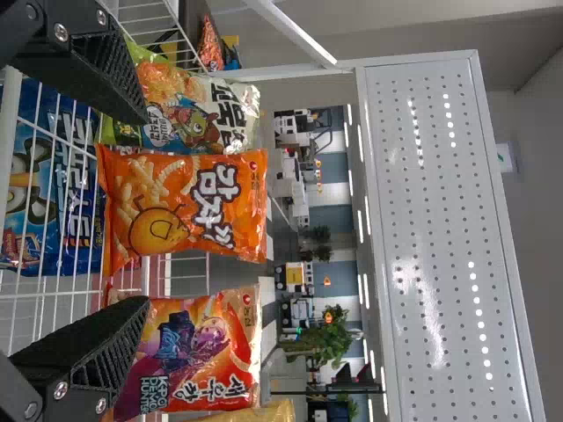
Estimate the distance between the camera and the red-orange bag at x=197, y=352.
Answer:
Close to 41.1 cm.
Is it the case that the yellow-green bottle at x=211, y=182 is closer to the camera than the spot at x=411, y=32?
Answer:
I'd need a view that shows the yellow-green bottle, and this one doesn't.
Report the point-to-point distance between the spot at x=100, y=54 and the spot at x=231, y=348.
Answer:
Looks like 39.5 cm.
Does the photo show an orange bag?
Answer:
yep
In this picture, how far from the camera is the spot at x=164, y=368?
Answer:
Estimated at 39.5 cm.
